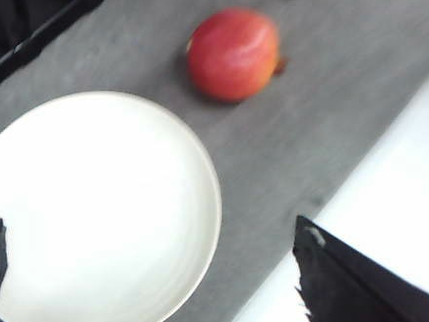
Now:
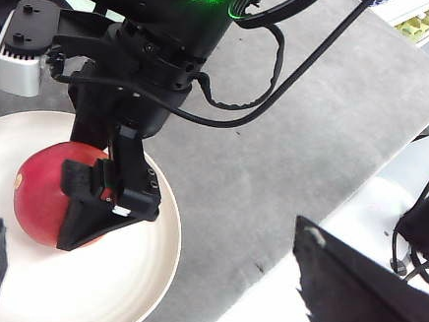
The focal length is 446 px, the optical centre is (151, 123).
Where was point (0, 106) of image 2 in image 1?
[20, 103]
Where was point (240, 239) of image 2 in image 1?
[291, 176]
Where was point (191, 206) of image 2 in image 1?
[231, 153]
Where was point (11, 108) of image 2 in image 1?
[31, 101]
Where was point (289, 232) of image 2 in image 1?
[349, 153]
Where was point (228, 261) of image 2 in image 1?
[280, 204]
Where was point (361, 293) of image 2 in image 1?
on the gripper
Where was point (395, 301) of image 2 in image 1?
on the gripper
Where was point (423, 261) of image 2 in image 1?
out of view
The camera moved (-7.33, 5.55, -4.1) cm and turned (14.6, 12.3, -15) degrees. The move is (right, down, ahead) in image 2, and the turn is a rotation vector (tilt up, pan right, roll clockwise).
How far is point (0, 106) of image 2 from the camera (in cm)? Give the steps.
Match in image 1: (20, 103)
Lens distortion: small
Corrected for the turn = (20, 103) rotated by (-14.6, -12.3, 15) degrees = (-99, 170)
Shift in x = -99 - 0 = -99 px
Pixels from centre = -99 - 151 = -250 px
Depth = (focal length · move right - pixels from centre · move ahead) / shift = (446 · (-7.33) - (-250) · (-4.1)) / (-99) = (-3269.18 - 1025) / (-99) = -4294.18 / (-99) = 43.4 cm
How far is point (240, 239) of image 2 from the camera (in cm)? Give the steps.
Match in image 1: (291, 176)
Lens distortion: small
Corrected for the turn = (291, 176) rotated by (-14.6, -12.3, 15) degrees = (164, 316)
Shift in y = 316 - 239 = 77 px
Pixels from centre = 316 - 123 = 193 px
Depth = (focal length · move down - pixels from centre · move ahead) / shift = (446 · 5.55 - 193 · (-4.1)) / 77 = (2475.3 - (-791.3)) / 77 = 3266.6 / 77 = 42.4 cm
